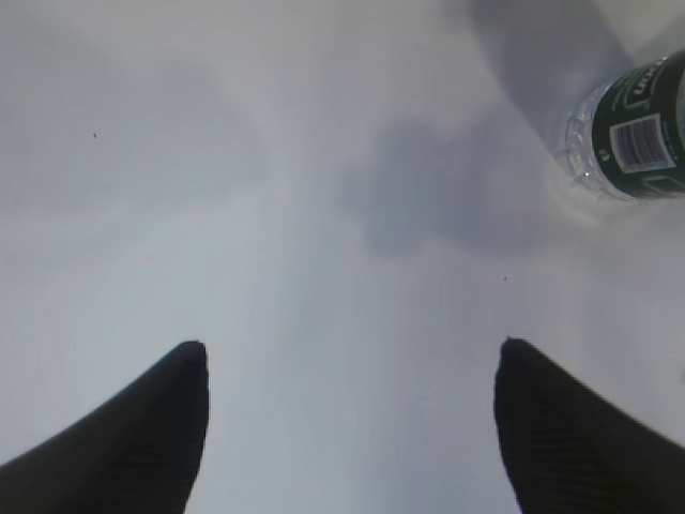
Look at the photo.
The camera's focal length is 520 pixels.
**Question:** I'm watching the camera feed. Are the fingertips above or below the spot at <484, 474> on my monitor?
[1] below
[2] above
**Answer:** 2

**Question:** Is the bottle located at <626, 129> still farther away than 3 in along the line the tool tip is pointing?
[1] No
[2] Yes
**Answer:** 2

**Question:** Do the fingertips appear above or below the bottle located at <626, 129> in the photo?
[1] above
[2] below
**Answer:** 2

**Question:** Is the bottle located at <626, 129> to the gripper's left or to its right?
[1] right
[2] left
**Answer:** 1

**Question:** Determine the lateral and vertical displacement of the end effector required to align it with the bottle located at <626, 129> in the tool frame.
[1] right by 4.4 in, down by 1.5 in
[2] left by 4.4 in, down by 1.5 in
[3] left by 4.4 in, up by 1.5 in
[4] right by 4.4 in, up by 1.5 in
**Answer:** 4

